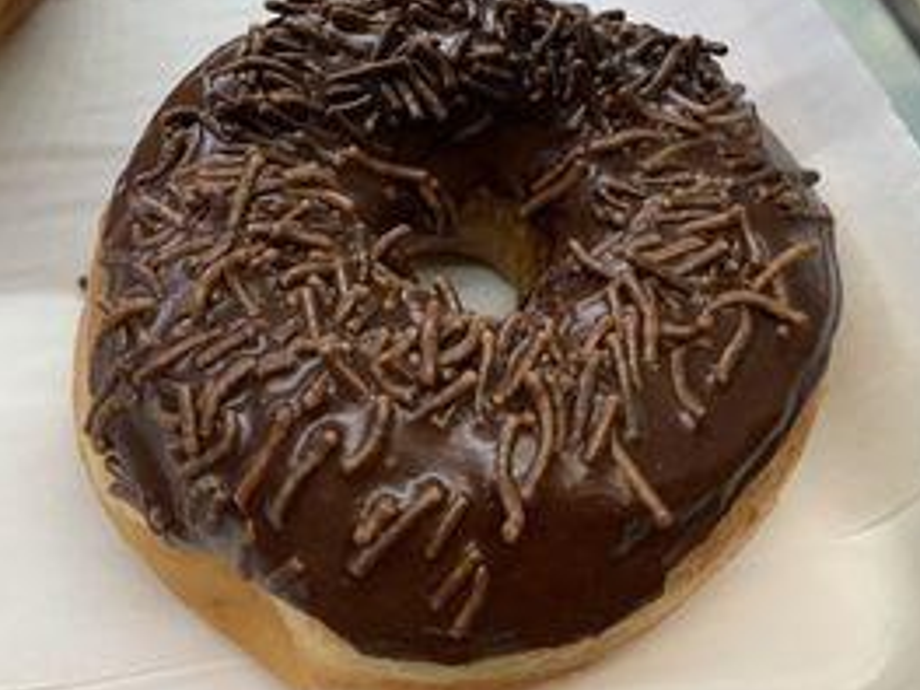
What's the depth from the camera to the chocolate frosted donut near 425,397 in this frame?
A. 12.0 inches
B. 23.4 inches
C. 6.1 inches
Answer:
A
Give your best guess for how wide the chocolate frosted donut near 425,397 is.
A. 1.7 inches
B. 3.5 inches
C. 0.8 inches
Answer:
B
